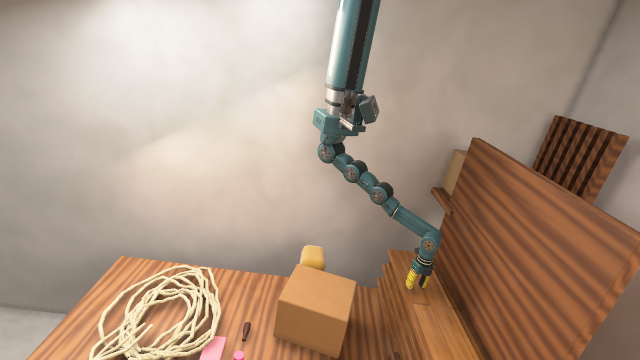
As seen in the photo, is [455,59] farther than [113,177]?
No

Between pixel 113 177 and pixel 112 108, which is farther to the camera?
pixel 113 177

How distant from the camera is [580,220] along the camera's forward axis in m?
0.904

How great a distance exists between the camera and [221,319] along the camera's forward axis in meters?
1.465

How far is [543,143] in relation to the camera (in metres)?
1.712

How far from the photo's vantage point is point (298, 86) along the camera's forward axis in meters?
1.646

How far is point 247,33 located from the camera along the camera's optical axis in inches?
60.96

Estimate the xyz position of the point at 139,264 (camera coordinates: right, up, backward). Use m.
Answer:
(-0.946, -0.443, -1.697)

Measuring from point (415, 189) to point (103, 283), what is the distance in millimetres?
1678

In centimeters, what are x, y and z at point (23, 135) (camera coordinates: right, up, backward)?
(-158.8, 23.8, -173.4)

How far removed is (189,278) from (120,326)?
15.67 inches

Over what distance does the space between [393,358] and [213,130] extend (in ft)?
4.553

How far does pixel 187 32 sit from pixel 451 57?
1.286 m

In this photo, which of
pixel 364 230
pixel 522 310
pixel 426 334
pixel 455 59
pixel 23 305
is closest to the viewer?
pixel 522 310

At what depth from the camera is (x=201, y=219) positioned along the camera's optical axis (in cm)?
194.4

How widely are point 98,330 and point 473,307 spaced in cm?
150.9

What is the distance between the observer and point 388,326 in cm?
152.7

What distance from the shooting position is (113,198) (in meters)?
1.884

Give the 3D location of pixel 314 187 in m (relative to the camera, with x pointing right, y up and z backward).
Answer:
(-0.032, -0.043, -1.867)

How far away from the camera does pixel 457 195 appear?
1.607m

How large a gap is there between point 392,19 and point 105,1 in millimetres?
1332

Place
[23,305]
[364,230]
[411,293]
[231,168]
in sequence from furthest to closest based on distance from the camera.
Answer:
[23,305]
[364,230]
[231,168]
[411,293]

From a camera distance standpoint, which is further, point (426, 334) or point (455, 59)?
point (455, 59)
